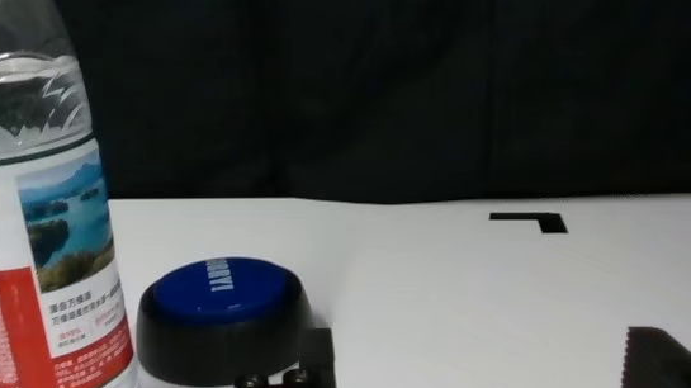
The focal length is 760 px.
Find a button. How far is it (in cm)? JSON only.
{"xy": [218, 318], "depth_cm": 34.2}
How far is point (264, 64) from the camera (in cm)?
58.6
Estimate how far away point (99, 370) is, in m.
0.281
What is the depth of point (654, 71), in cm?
51.4
